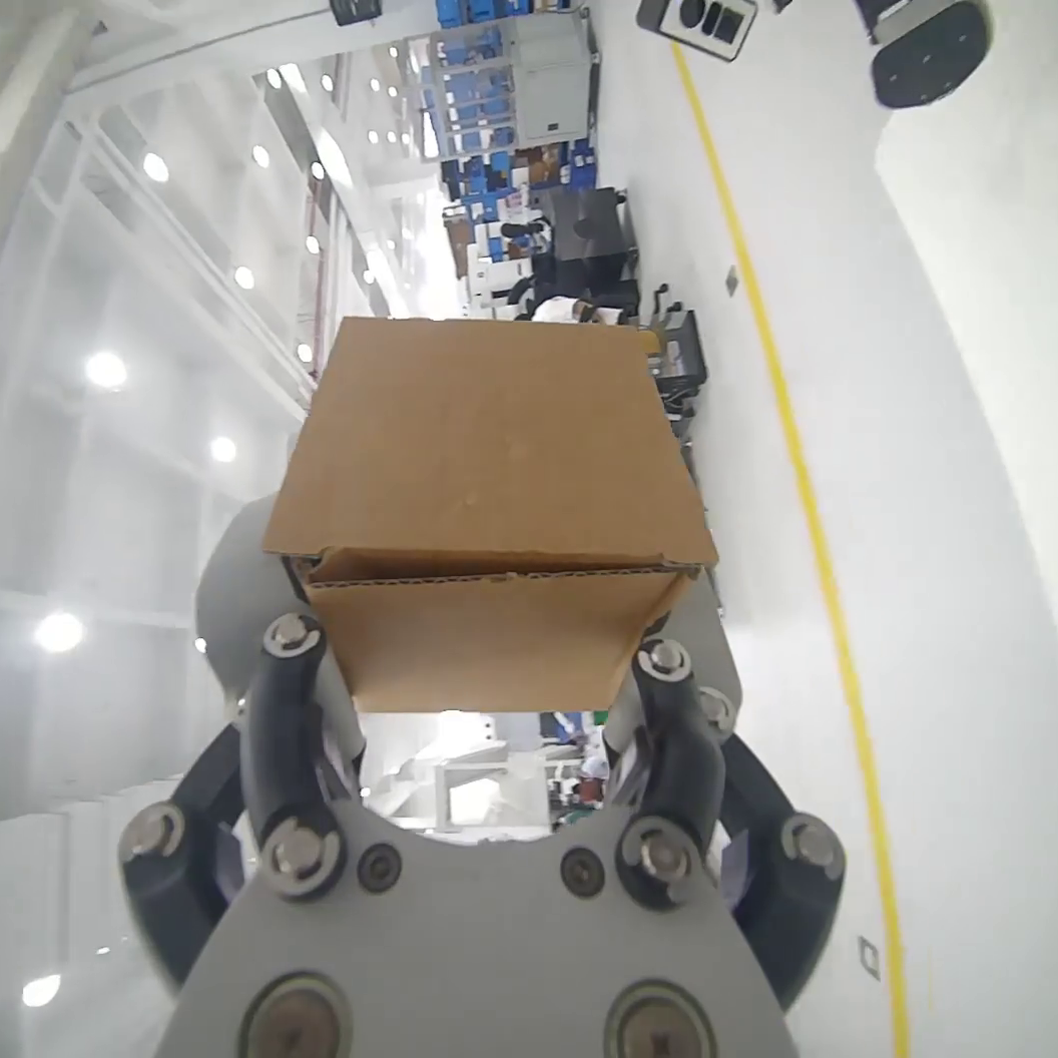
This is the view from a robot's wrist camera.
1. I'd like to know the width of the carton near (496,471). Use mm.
83 mm
